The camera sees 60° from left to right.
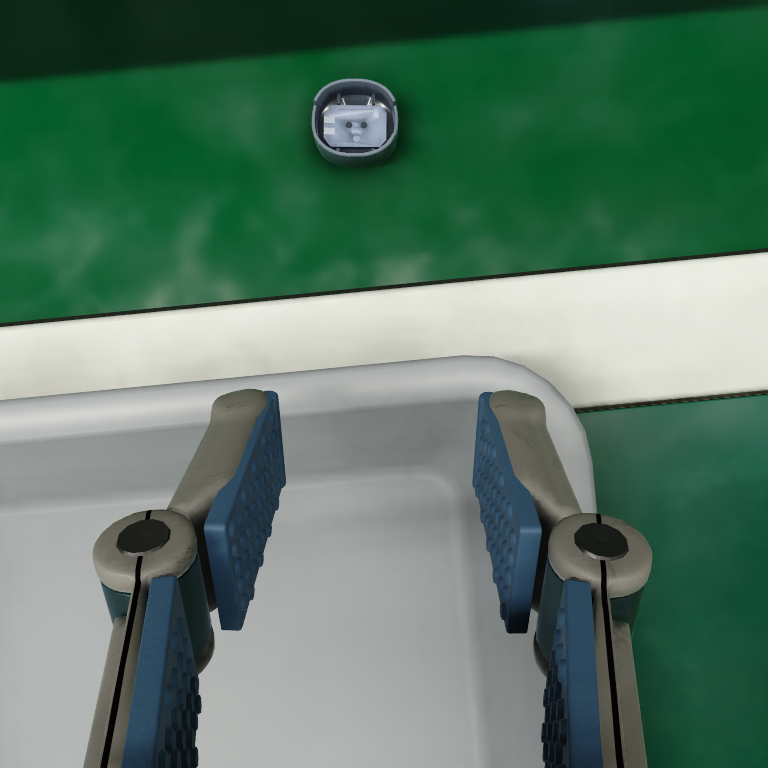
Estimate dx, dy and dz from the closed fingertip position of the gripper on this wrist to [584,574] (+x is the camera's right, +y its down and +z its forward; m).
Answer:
(0.030, 0.008, -0.041)

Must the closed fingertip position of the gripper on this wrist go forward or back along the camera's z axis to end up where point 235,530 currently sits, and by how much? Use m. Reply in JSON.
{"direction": "back", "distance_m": 0.028}

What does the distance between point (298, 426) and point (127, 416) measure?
0.049 m

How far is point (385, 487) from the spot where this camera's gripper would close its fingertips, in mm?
93

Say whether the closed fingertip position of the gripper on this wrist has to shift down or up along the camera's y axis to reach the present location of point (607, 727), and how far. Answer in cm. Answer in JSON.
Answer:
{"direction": "down", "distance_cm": 2.0}

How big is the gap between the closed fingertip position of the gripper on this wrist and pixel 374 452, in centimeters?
7.8

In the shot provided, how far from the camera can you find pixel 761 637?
23.0 centimetres

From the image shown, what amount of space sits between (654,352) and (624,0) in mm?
123

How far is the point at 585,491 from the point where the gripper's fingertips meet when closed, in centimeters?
8.0

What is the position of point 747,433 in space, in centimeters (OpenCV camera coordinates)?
(12.6, 1.7, 22.9)

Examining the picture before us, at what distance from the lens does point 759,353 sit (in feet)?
0.750

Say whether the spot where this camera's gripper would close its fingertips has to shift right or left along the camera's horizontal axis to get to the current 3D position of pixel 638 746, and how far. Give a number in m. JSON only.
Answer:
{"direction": "right", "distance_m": 0.032}

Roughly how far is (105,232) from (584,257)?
0.169m

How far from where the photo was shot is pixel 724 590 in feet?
0.754

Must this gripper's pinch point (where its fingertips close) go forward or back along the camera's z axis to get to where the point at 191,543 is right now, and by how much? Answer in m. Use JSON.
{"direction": "back", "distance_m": 0.035}

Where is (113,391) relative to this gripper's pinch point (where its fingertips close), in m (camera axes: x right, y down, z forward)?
(-0.076, -0.016, 0.054)

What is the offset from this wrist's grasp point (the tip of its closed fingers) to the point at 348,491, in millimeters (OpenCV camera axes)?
(-11, 18, 91)

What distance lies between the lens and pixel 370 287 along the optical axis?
234 millimetres

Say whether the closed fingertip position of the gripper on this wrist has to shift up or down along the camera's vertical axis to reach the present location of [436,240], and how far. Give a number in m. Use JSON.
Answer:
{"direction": "up", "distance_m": 0.069}

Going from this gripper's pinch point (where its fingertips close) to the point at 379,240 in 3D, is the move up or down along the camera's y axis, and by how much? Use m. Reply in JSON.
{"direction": "up", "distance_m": 0.069}
